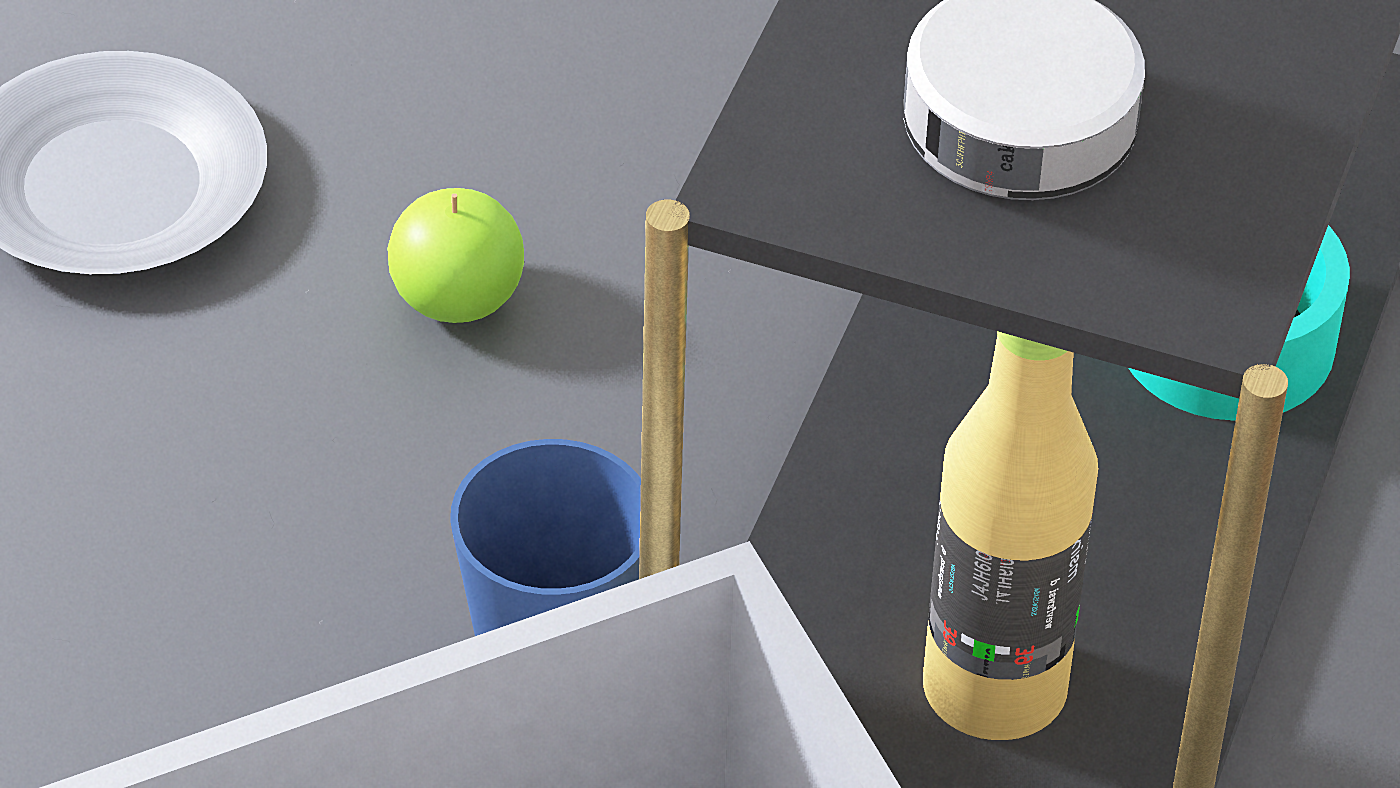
> Need the farther of the bottle located at x=1011, y=548 and the plate located at x=123, y=161 from the camera.
(A) the bottle
(B) the plate
B
> What distance is the surface at x=740, y=489 from the camera at?
(A) 0.96 metres
(B) 1.90 metres
B
> Checking: how far is the can located at x=1023, y=94 from my camera right now?
(A) 2.81 metres
(B) 0.86 metres
(C) 1.56 metres
C
> Estimate the camera's range to the surface at x=202, y=156.
(A) 1.01 metres
(B) 2.01 metres
B
